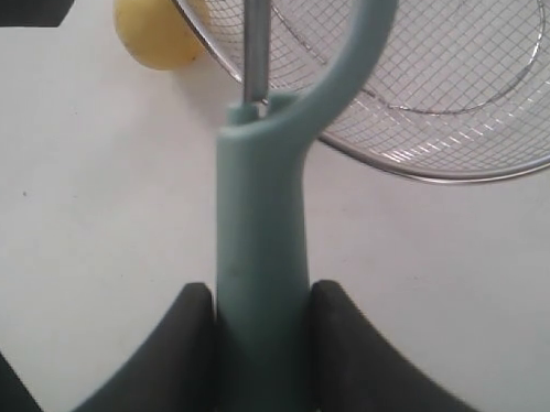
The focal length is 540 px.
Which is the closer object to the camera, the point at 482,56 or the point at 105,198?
the point at 482,56

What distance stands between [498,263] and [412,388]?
0.835 feet

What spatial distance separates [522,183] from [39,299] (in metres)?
0.314

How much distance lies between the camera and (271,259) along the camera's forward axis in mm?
102

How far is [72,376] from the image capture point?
36.1 cm

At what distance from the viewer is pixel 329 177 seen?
1.094 feet

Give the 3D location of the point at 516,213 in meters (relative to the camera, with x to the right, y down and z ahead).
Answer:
(0.133, 0.004, 0.309)

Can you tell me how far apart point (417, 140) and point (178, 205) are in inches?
6.10

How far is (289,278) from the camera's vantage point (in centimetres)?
10.4

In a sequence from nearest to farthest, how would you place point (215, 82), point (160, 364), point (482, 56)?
1. point (160, 364)
2. point (482, 56)
3. point (215, 82)

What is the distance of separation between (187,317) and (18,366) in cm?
32.5

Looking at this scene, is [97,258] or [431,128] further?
[97,258]

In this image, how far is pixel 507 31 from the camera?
31.4 centimetres

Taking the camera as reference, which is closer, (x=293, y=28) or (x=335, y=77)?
(x=335, y=77)

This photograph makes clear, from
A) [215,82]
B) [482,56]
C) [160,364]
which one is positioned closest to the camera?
[160,364]

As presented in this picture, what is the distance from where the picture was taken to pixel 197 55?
35.2 cm

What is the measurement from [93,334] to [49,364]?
0.123 feet

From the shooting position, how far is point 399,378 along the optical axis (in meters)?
0.081

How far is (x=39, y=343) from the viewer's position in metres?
0.368

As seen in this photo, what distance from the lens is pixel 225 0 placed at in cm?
33.5

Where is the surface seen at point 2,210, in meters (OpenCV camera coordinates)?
(-0.194, 0.004, 0.383)

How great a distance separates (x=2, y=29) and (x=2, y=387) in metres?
0.257

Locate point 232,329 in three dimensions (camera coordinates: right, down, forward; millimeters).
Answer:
(-8, 23, 102)
